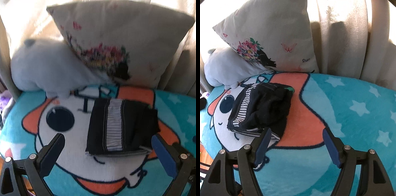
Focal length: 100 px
The distance from the camera to the cartoon blanket at pixel x=79, y=160 is 0.215 metres.
The distance separating the spot at x=90, y=33 and the dark pants at pixel x=121, y=125 is roughly 0.226 metres.
A straight line from the spot at x=134, y=189 to the cartoon blanket at pixel x=79, y=160 would be 0.152 metres long.
The camera sees the dark pants at pixel x=121, y=125 at a depth of 0.219 metres.
Straight-line distance, the spot at x=118, y=181 to the spot at x=172, y=110: 0.286 metres.
The depth of the spot at x=134, y=55 is 0.221 metres.
Weighing the spot at x=173, y=76 against the spot at x=118, y=181 for camera distance, the nearer is the spot at x=118, y=181.
The depth of the spot at x=172, y=110 minus the depth of the spot at x=90, y=33 comes out to 0.077 metres.
